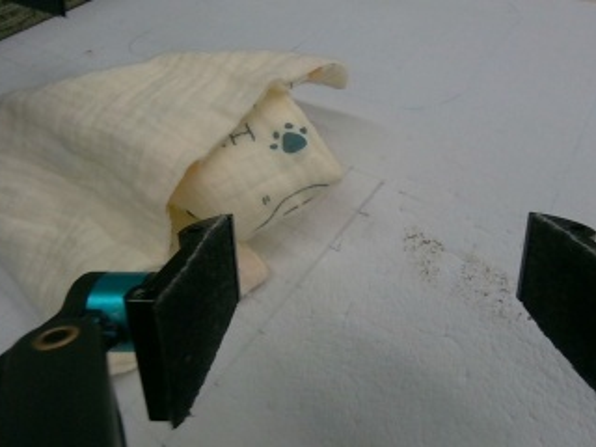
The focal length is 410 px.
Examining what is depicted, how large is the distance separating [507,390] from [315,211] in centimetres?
10.9

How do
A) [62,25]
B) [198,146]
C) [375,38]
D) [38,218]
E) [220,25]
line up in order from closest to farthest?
[198,146]
[38,218]
[375,38]
[220,25]
[62,25]

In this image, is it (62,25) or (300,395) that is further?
(62,25)

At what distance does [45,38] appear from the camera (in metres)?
0.388

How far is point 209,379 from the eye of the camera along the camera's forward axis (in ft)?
0.488

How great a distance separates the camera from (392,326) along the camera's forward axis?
15.0cm

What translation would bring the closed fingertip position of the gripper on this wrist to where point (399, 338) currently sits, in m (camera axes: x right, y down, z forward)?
(0.018, 0.036, 0.035)

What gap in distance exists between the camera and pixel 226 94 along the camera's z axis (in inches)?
6.61

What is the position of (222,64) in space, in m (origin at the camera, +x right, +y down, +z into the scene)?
(-0.032, -0.070, 0.180)

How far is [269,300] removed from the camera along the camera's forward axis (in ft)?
0.544

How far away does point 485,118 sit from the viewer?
0.727 feet

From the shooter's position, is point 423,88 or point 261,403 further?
point 423,88

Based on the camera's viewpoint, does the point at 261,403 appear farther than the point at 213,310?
Yes

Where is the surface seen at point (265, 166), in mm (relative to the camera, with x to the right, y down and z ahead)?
(-13, -23, 163)

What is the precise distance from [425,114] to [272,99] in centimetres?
10.8

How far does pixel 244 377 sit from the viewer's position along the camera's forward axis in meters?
0.147

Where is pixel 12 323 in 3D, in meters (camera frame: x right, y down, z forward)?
(-0.118, 0.041, 0.179)

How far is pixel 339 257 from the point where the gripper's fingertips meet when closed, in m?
0.064

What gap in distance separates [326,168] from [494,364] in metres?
0.097

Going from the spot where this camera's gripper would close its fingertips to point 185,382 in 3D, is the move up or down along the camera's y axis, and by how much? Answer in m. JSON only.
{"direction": "down", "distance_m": 0.021}

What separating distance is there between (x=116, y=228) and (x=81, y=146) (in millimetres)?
36

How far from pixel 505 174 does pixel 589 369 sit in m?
0.141

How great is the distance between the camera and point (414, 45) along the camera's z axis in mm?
288

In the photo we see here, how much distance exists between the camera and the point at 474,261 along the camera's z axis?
0.532ft

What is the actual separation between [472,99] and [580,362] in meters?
0.199

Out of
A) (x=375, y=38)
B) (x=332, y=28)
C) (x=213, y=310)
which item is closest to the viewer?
(x=213, y=310)

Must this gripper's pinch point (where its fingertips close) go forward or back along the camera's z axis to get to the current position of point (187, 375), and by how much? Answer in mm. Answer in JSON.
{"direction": "back", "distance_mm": 37}
